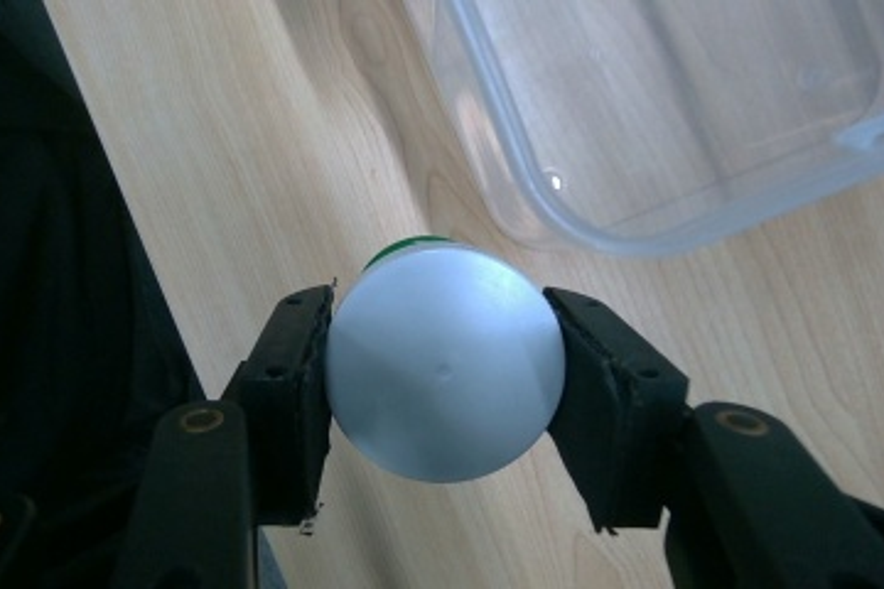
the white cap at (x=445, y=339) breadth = 3.8cm.
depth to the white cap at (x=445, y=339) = 8.4cm.
